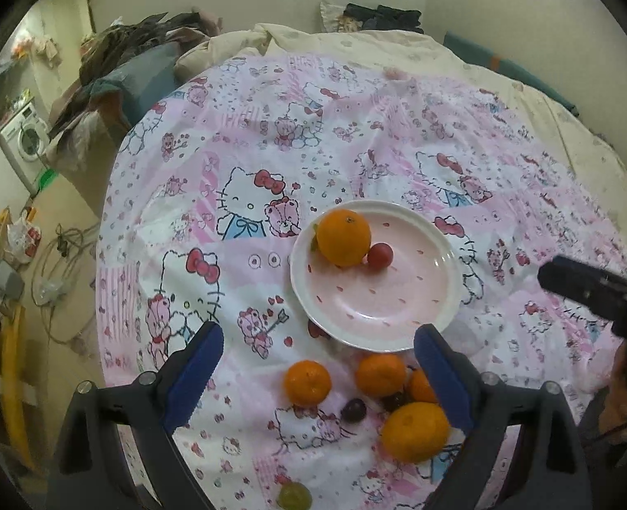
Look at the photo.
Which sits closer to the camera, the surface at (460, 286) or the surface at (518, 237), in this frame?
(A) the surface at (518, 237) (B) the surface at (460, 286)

B

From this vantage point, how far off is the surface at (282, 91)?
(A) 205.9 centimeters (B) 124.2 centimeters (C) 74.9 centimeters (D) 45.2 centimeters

D

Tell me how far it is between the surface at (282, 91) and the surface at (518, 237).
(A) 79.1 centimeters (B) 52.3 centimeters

B

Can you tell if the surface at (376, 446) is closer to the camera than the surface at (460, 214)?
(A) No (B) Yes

B

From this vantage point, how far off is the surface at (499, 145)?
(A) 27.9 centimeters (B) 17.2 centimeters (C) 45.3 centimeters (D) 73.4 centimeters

C

